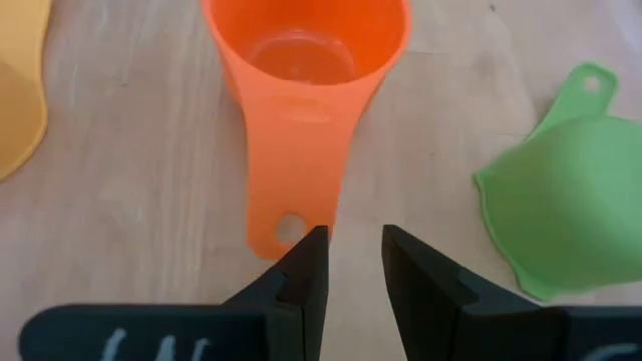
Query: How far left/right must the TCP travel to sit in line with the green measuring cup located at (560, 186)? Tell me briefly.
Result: Best guess: 8.5 centimetres right.
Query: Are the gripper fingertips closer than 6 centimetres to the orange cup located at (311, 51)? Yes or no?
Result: no
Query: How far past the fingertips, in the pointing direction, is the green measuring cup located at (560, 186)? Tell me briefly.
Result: Approx. 2.5 centimetres.
